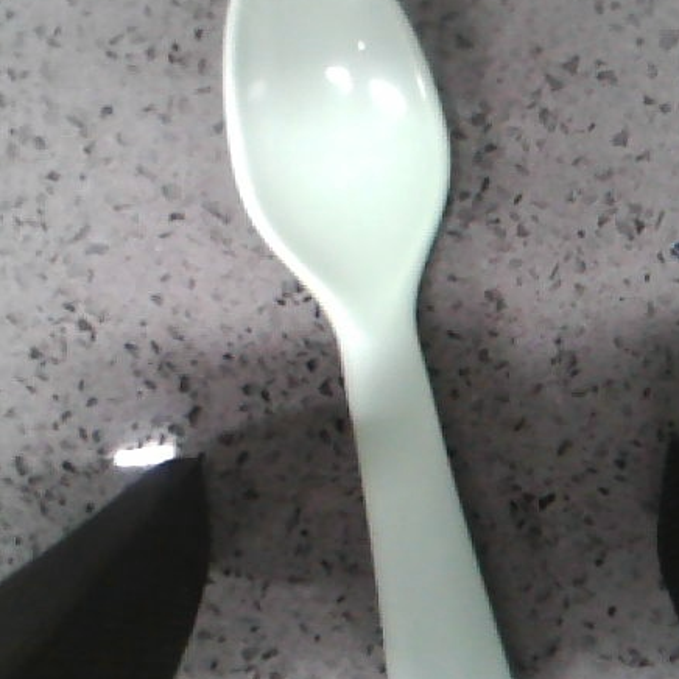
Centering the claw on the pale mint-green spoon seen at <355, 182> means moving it 0 inches to the left and 2 inches up.
